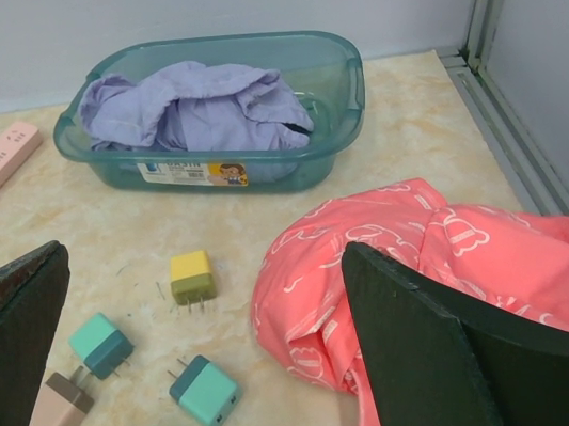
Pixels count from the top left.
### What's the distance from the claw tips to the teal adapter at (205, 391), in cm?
Around 26 centimeters.

